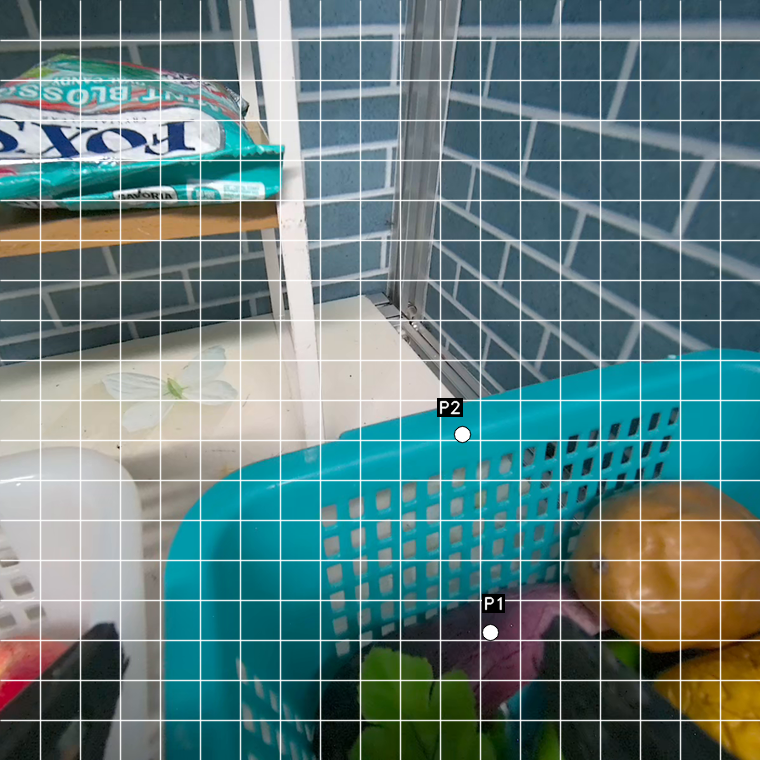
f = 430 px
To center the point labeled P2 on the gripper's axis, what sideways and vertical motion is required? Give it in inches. Right 2.1 inches / up 0.2 inches
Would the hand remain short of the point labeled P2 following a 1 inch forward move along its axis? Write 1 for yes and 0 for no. 1
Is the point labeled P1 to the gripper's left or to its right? Right
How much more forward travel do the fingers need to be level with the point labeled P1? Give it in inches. 1.9 inches
